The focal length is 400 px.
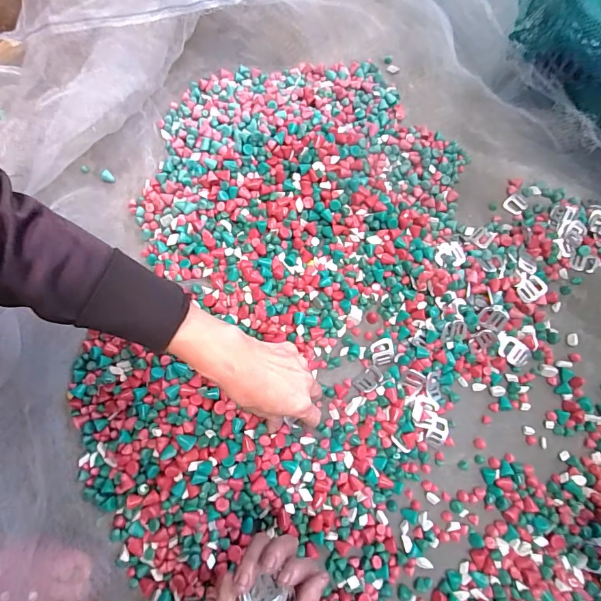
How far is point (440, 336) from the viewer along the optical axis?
456 millimetres

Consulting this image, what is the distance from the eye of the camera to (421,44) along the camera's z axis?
597 millimetres

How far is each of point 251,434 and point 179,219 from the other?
26.7 centimetres

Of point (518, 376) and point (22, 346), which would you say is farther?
point (518, 376)

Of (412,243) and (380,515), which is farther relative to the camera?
(412,243)

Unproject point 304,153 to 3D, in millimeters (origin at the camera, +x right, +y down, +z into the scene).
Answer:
(5, -188, 512)

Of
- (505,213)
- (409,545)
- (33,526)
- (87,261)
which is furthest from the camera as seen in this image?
(505,213)

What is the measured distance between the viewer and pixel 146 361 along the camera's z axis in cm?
43.1

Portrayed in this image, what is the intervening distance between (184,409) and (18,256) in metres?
0.224

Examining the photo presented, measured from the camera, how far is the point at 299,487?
0.418m

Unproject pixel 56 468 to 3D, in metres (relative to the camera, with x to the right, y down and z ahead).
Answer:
(-0.248, 0.171, 0.408)

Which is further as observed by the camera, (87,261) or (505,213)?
(505,213)

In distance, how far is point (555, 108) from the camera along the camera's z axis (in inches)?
20.08

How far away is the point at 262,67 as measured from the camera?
59.1 centimetres

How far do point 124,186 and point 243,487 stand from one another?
399 mm

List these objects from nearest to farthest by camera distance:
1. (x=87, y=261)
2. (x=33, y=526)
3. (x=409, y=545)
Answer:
(x=87, y=261) < (x=33, y=526) < (x=409, y=545)

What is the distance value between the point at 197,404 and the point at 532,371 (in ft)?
1.261

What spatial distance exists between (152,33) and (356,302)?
16.05 inches

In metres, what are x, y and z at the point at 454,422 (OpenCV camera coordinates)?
(0.173, 0.137, 0.452)

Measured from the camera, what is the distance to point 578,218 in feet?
1.740

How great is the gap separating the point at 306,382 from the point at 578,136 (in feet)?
1.513

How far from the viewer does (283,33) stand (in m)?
0.564

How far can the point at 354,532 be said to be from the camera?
0.409 m
